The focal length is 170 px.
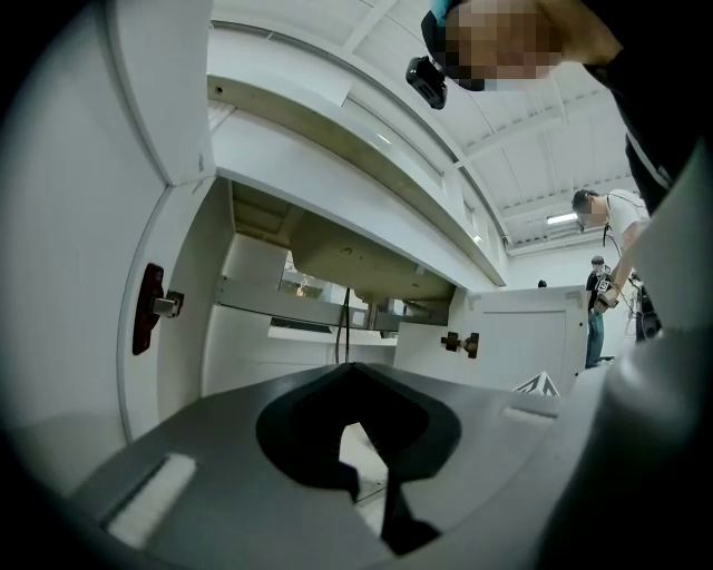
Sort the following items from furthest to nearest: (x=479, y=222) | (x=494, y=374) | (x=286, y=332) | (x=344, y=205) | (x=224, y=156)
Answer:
(x=479, y=222) → (x=286, y=332) → (x=494, y=374) → (x=344, y=205) → (x=224, y=156)

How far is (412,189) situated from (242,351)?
2.117 feet

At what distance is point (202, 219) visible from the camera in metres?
0.185

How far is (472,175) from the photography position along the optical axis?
1934mm

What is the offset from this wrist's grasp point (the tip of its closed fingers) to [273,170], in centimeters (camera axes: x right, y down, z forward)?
(-8.7, -16.6, 3.3)

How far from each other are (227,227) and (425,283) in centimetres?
51.4

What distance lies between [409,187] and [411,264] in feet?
0.529

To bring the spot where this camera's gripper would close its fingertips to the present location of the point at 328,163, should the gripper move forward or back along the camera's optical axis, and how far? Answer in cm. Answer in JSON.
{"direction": "forward", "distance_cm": 7.0}

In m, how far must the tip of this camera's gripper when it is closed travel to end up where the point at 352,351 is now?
0.657

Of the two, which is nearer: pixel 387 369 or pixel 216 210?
pixel 387 369

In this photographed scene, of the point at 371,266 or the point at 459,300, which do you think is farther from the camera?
the point at 459,300

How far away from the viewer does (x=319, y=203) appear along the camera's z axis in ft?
0.558

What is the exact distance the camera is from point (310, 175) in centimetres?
16.6

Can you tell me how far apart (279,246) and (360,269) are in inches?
14.62

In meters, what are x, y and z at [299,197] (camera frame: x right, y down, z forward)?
(-0.054, -0.087, 0.158)

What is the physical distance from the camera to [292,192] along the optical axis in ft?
0.506

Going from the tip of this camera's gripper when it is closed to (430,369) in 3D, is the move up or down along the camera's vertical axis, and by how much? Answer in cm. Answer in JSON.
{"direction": "down", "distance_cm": 19.9}

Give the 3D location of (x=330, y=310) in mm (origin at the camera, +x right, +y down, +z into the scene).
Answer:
(-81, 108, 628)

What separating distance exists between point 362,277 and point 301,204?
0.257 meters

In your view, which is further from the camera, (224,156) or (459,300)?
(459,300)

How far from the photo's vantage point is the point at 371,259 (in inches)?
12.00

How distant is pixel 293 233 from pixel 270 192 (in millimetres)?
279

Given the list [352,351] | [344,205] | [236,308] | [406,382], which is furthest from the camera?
[352,351]

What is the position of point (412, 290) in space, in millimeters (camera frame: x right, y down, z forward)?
(165, 22, 438)

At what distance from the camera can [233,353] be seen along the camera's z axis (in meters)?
0.463

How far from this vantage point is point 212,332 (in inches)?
16.89

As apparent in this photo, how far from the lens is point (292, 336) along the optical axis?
23.47 inches
